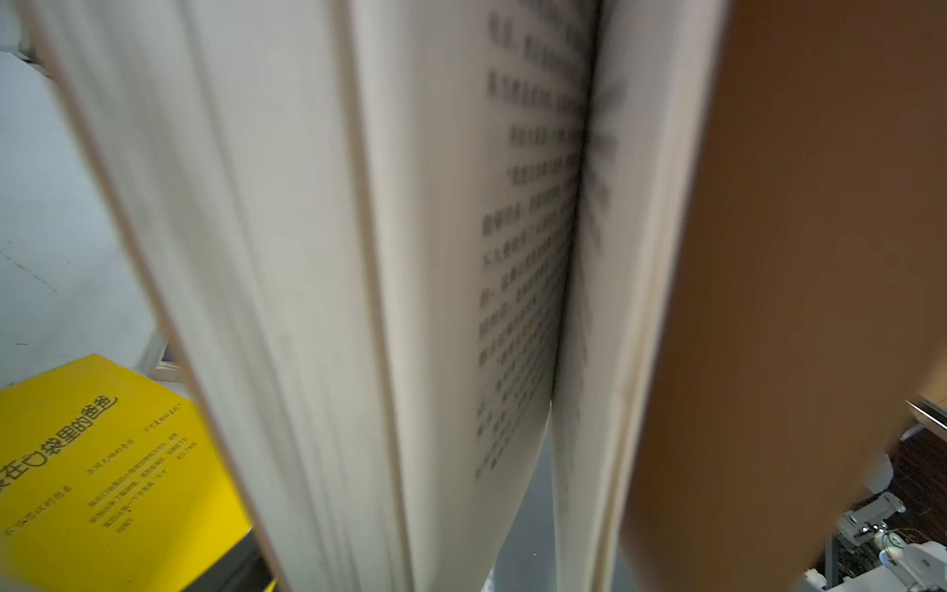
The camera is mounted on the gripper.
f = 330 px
tool tip to the yellow book located at column 103, row 462, distance please
=> 27.6cm
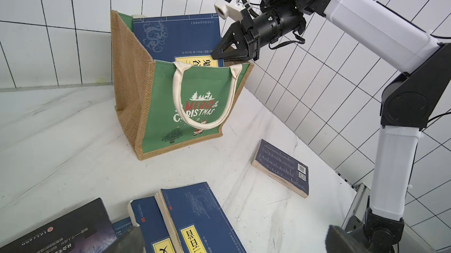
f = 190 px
tool tip to the canvas bag located at column 162, row 123, distance please
=> 34.5cm
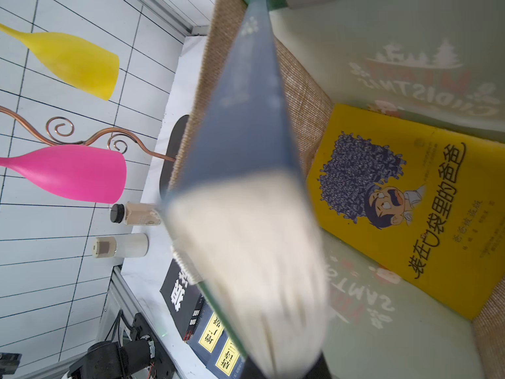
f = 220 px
tool tip to the yellow book located at column 438, row 211, distance please
=> 20.1cm
